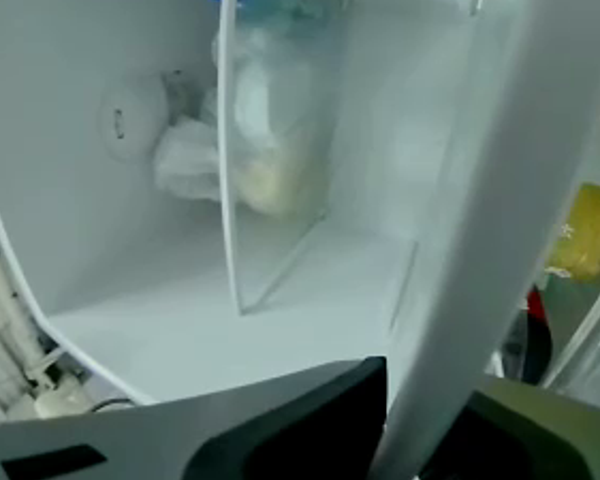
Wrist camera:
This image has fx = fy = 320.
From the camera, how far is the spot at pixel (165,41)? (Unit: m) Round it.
0.42 meters

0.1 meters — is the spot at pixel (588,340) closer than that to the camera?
no

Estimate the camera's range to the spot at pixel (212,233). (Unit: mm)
574 millimeters

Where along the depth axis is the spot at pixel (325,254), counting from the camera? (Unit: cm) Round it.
54 centimeters

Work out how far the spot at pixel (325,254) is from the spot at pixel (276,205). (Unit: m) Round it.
0.13 meters

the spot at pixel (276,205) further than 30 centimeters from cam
yes

